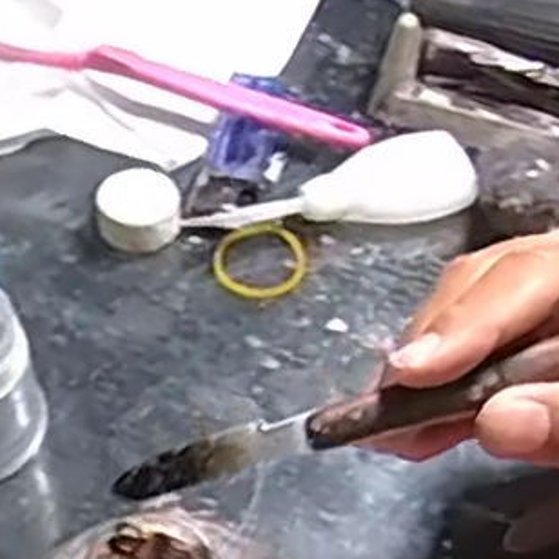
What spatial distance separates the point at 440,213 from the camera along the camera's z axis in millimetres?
410

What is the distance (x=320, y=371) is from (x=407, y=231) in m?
0.07

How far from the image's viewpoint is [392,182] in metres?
0.41

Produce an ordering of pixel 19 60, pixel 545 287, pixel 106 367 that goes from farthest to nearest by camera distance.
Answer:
pixel 19 60 → pixel 106 367 → pixel 545 287

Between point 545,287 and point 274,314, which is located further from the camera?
point 274,314

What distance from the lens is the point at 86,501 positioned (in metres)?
0.34

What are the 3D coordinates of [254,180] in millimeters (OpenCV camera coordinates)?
(-9, -36, 413)

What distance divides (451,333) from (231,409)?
0.14 meters

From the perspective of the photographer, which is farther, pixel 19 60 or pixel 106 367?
pixel 19 60

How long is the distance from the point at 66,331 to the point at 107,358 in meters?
0.02

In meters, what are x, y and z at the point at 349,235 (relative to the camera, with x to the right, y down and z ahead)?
(0.025, -0.016, 0.407)

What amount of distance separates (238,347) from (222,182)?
2.70 inches

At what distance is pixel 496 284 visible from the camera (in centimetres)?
24.7

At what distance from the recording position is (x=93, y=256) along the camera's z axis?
40.3 cm

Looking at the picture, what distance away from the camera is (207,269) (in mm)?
397

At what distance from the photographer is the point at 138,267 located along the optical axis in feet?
1.31

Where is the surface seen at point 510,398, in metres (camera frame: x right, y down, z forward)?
(0.050, 0.026, 0.243)

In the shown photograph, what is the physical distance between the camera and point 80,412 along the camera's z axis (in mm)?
358

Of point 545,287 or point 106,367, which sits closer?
point 545,287

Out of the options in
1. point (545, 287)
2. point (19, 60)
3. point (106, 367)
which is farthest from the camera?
point (19, 60)

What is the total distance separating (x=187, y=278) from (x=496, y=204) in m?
0.11

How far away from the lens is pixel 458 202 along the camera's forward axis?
0.41 meters
